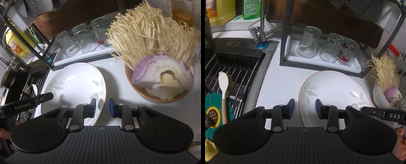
Estimate how far the speckled counter at [280, 81] lies from the sink at [230, 70] in the physical scene. [cm] Roughly is fine. Format: JSON
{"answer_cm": 24}
How far does the camera sit from the dark rack at [283, 38]? [cm] Roughly is fine. Format: JSON
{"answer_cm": 18}
From the camera, how far is the speckled counter at [280, 81]? [cm] Roughly is fine. Format: JSON
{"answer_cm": 22}
